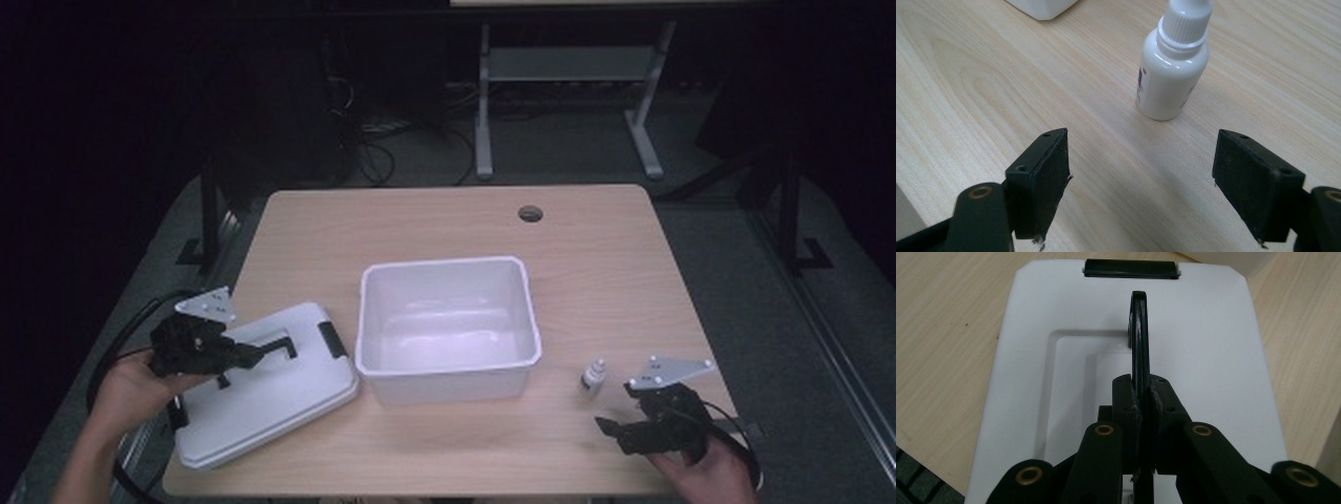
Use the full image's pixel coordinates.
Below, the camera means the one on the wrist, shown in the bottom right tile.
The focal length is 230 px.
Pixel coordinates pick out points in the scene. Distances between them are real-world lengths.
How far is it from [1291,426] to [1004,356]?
245 mm

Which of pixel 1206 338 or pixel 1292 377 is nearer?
pixel 1206 338

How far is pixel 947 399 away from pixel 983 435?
6.5cm

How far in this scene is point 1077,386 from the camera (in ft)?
0.580

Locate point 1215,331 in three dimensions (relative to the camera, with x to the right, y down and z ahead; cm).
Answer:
(7.8, -3.8, 18.3)

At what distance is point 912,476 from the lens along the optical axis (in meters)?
0.856

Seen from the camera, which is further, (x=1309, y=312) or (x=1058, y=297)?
(x=1309, y=312)

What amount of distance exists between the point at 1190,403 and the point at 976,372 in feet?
0.606

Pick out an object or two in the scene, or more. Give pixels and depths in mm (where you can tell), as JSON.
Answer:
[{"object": "black latch clip", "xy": [1131, 268]}, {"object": "lid", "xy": [1211, 357], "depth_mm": 179}, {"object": "thin handle", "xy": [1138, 331], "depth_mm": 110}]

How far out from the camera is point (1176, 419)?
0.256 feet

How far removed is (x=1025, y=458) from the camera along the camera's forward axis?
16.1 centimetres

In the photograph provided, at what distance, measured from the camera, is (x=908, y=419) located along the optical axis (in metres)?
0.194

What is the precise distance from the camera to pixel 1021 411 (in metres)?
0.169

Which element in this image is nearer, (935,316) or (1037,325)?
(1037,325)

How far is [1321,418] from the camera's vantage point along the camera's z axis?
195 mm

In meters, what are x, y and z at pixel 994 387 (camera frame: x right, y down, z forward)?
(-0.094, 0.007, 0.172)

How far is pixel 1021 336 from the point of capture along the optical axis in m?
0.180

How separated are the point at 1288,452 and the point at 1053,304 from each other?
23.1cm
